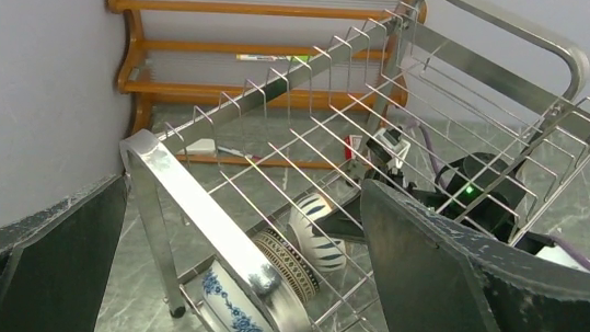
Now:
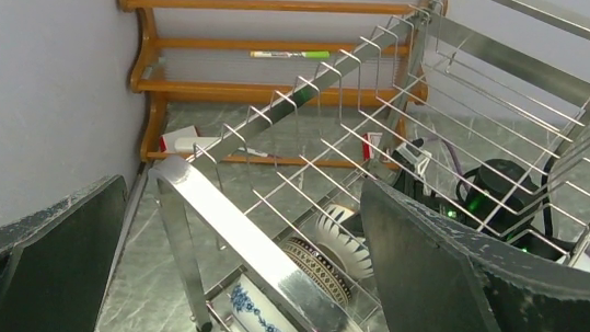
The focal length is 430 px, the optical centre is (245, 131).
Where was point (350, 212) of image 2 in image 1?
[329, 208]
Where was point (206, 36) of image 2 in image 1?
[192, 39]
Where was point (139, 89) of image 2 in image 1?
[126, 90]
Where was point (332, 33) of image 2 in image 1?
[315, 38]
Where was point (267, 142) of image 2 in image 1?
[252, 144]
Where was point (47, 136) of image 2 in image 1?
[37, 135]
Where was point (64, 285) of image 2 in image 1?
on the gripper
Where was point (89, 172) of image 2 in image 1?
[76, 172]
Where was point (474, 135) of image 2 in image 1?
[450, 138]
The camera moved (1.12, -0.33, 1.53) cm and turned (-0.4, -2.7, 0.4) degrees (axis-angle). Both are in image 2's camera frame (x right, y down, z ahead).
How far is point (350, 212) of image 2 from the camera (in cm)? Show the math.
Match in image 1: (329, 208)
Lens distortion: small
Corrected for the turn = (329, 208) rotated by (0.4, 2.7, -0.4) degrees = (351, 205)
Disparity in y = 205 - 212 = -7 px, too small to triangulate
Depth: about 59.9 cm
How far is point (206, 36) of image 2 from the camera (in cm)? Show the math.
Match in image 1: (192, 39)
Lens distortion: small
Corrected for the turn = (192, 39) rotated by (0.4, 2.7, -0.4) degrees = (212, 37)
Disparity in x = 212 - 206 = 6 px, too small to triangulate
Depth: about 82.0 cm
